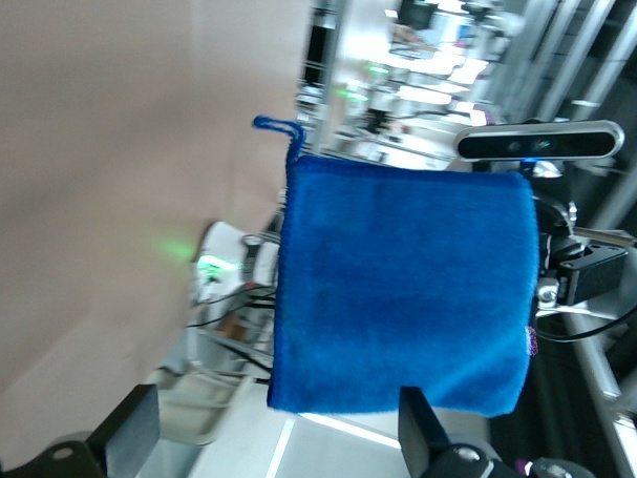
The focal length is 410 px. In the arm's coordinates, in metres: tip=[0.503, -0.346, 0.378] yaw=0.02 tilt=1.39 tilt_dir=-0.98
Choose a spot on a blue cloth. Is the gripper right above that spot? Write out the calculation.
Blue cloth: at (407, 275)
Where the gripper would land: left of the image
Offset right in the image ≈ 0.081 m
Offset up in the image ≈ -0.009 m
Image right, in the arm's axes = (cos(yaw), sin(yaw)) = (cos(0.02), sin(0.02)) = (1.000, 0.020)
Image up, in the arm's axes = (-sin(yaw), cos(yaw)) = (-0.020, 1.000)
Move = offset right × image right + offset up × image up = 0.081 × (1.000, 0.020) + (-0.009) × (-0.020, 1.000) = (0.081, -0.007) m
New position = tip + move = (0.503, -0.346) + (0.081, -0.007) = (0.584, -0.353) m
Distance to move = √(0.081² + (-0.007)²) = 0.081 m
Lined up (within 0.02 m)? 0.081 ≥ 0.02, so no
